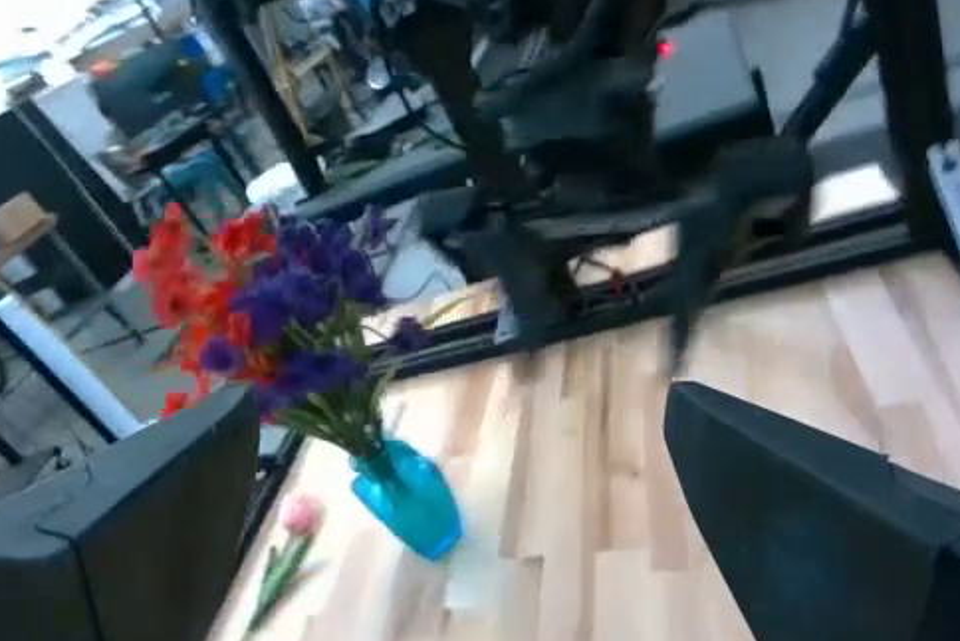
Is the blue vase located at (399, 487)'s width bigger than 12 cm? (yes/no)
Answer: no
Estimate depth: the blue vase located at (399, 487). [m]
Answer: Along the camera's viewing axis, the blue vase located at (399, 487) is 0.566 m out.
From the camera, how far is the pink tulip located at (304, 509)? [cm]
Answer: Seen from the camera, the pink tulip located at (304, 509) lies at a depth of 71.6 cm.
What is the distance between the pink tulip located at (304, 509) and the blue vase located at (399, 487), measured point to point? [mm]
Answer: Taking depth into account, the pink tulip located at (304, 509) and the blue vase located at (399, 487) are 198 mm apart.
